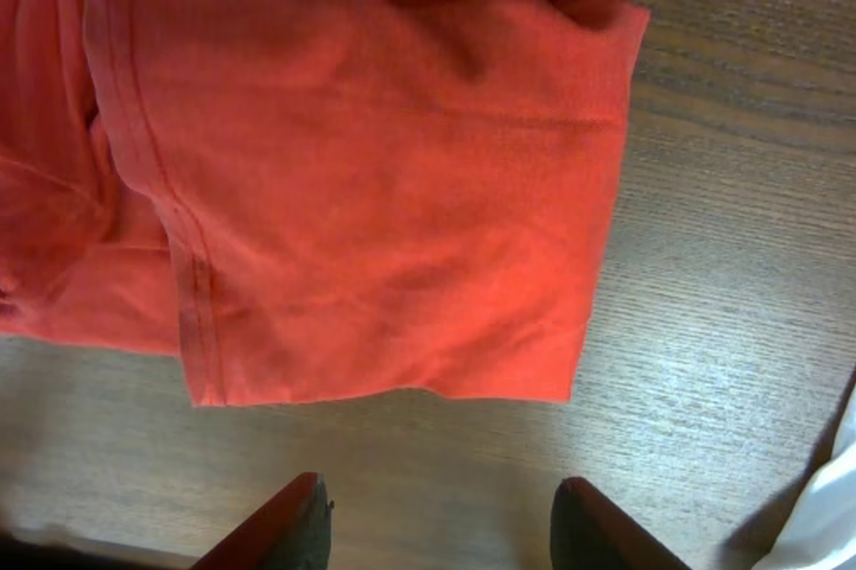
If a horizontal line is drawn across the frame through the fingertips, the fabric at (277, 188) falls above it.
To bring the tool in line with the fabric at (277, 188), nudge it left.
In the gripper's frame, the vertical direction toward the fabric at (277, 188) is up.
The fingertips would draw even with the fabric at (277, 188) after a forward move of 5.1 in.
